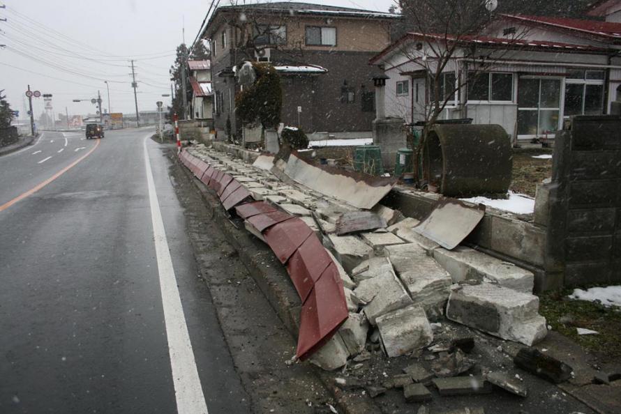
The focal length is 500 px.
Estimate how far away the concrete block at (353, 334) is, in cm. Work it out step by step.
Edge pixels: (352, 312), (352, 356)
True size ≈ 32.7 cm
Size in pixels = 356 − 312 = 44 px
Depth = focal length × true size ÷ size in pixels = 500 × 32.7 ÷ 44 = 371.6 cm
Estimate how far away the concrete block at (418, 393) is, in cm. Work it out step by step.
Edge pixels: (403, 393), (431, 393)
True size ≈ 17.5 cm
Size in pixels = 431 − 403 = 28 px
Depth = focal length × true size ÷ size in pixels = 500 × 17.5 ÷ 28 = 312.5 cm
